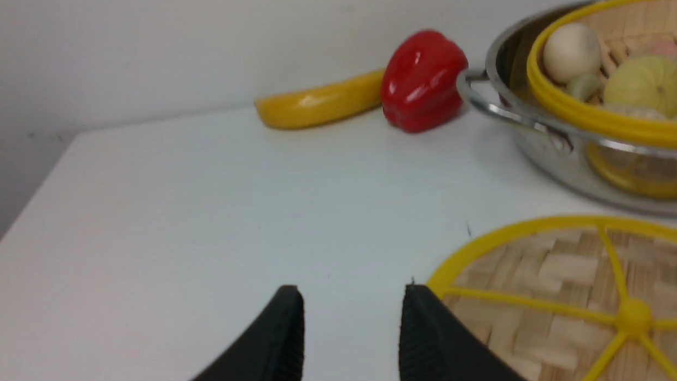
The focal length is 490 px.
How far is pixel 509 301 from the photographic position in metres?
0.295

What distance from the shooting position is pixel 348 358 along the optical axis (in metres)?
0.294

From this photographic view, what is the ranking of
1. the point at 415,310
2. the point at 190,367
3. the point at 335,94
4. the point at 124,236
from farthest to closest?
the point at 335,94 → the point at 124,236 → the point at 190,367 → the point at 415,310

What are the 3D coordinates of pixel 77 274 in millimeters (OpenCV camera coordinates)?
(-201, 65, 383)

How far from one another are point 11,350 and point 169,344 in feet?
0.357

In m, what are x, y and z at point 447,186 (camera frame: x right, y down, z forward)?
(0.092, -0.003, 0.417)

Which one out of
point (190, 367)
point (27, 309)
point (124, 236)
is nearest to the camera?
point (190, 367)

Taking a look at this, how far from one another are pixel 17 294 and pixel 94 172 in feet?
0.537

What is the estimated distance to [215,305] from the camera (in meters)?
0.341

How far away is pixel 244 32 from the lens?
1.713ft

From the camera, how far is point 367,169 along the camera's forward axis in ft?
1.481

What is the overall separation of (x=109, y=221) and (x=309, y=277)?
199 mm

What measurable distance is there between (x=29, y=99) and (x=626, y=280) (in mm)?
591

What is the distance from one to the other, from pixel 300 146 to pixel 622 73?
0.934 feet

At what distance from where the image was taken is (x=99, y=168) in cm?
51.0

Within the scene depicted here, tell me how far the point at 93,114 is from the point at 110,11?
0.408 ft

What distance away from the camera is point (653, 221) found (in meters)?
0.348

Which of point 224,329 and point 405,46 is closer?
point 224,329

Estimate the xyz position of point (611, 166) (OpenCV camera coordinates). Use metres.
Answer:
(0.181, -0.016, 0.328)

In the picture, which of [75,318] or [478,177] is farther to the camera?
[478,177]

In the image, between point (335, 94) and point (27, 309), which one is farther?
point (335, 94)

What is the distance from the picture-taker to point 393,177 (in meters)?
0.437

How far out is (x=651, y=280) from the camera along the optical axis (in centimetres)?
29.3
